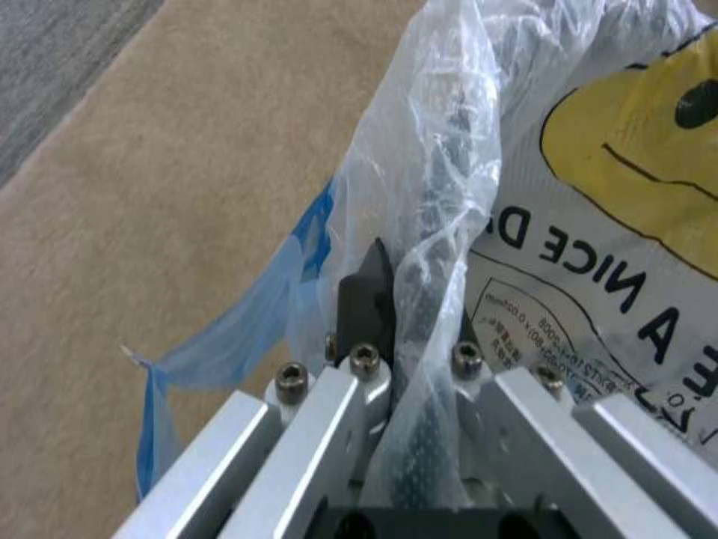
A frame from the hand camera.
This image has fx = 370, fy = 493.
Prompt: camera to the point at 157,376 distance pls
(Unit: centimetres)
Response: 36.2

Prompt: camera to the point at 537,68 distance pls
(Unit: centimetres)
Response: 13.0

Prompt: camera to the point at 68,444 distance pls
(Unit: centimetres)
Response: 33.1

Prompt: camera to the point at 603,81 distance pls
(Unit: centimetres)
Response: 15.0

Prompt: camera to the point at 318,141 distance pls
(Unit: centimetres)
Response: 50.7

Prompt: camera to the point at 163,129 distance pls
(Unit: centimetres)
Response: 44.7

